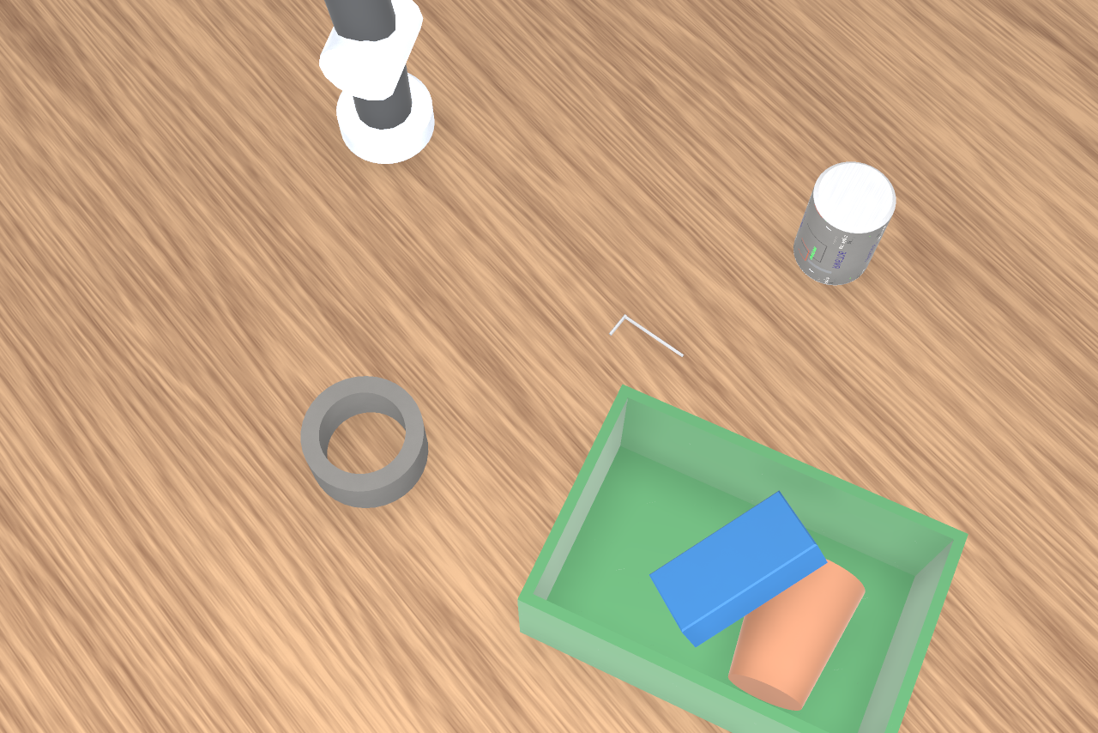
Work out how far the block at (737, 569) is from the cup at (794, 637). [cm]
7.1cm

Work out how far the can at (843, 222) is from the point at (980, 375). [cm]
20.5cm

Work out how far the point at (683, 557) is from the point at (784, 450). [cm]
18.5cm

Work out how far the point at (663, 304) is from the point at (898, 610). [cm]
35.3cm

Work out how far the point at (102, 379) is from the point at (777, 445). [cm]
62.7cm

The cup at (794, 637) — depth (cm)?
103.4cm

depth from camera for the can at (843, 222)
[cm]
115.5cm

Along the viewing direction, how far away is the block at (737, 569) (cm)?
103.0cm

